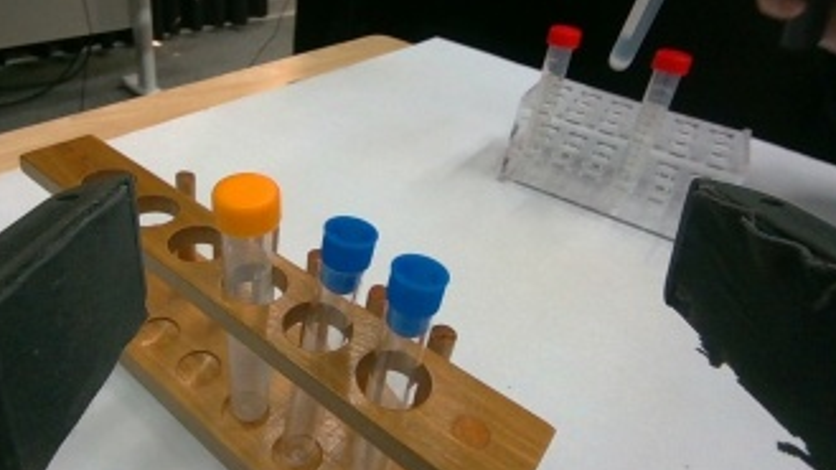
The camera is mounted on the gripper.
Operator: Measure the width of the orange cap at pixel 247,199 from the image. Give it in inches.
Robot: It's about 0.8in across.
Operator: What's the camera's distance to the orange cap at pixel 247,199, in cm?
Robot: Looks like 16.6cm.
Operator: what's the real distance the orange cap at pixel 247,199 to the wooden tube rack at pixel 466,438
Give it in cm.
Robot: About 9.2cm.
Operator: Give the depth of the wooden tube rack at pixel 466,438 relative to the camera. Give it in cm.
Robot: Roughly 15.1cm from the viewpoint.
